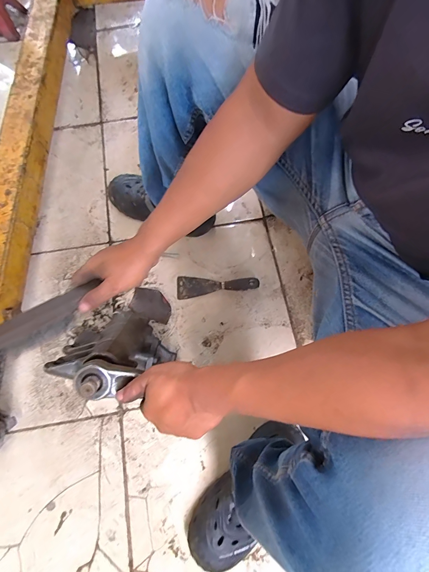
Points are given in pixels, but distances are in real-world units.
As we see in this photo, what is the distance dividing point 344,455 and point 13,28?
4.752 ft

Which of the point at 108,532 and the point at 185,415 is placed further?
the point at 108,532

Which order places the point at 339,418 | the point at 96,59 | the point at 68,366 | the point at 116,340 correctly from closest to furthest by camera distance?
1. the point at 339,418
2. the point at 68,366
3. the point at 116,340
4. the point at 96,59

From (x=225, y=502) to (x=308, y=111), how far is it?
23.86 inches

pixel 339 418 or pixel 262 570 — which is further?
pixel 262 570

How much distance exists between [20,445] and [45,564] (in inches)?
8.36

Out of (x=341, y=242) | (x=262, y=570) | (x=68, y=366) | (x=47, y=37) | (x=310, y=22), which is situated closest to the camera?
(x=310, y=22)

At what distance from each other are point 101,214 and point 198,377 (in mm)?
622

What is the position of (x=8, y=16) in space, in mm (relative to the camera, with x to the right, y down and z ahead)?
(-673, -881, 949)

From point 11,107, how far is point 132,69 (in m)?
0.450

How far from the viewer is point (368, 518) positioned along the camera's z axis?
182mm

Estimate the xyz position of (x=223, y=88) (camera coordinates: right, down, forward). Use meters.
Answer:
(0.011, -0.245, 0.361)

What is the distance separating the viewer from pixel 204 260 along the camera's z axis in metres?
0.738

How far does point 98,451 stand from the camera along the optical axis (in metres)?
0.596

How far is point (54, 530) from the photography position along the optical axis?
1.799 feet

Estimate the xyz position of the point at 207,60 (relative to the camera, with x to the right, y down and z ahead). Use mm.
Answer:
(-9, -268, 346)

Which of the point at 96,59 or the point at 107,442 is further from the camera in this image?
the point at 96,59

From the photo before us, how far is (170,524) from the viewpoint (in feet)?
1.832

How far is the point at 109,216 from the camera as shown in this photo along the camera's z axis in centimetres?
77.4

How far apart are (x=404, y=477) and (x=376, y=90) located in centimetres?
27.7

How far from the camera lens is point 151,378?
0.344m

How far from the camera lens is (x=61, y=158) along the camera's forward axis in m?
0.833

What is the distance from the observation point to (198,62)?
352mm
